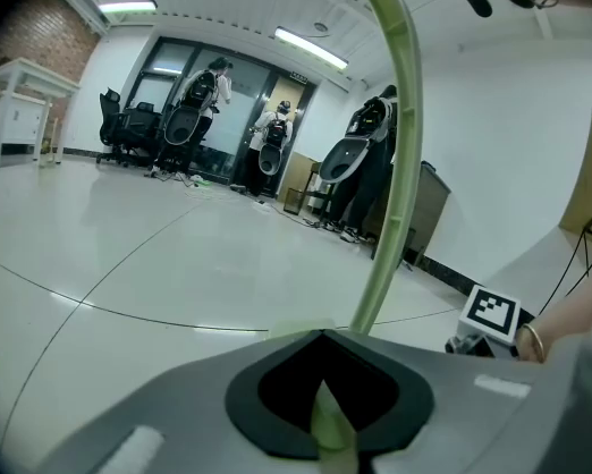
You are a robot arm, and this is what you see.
1. In the actual world, the spot at pixel (x=449, y=261) is how far from the spot at pixel (x=434, y=280)? Give it in millimeters.
about 250 millimeters
2. What depth would a depth sensor at the camera report for the spot at pixel (x=450, y=206)? Give it in millimeters.
about 1089 millimeters
3. What's farther from the viewpoint: the spot at pixel (x=225, y=157) or the spot at pixel (x=434, y=280)?
the spot at pixel (x=225, y=157)
4. What distance is the spot at pixel (x=449, y=261) from the camera at? Give it in millimeters.
about 1017 millimeters
5. What's the camera depth reading for the spot at pixel (x=178, y=260)? Give it in millimeters.
about 336 millimeters
6. Which is the closer of the two, the spot at pixel (x=188, y=129) or the spot at pixel (x=278, y=201)?
the spot at pixel (x=188, y=129)
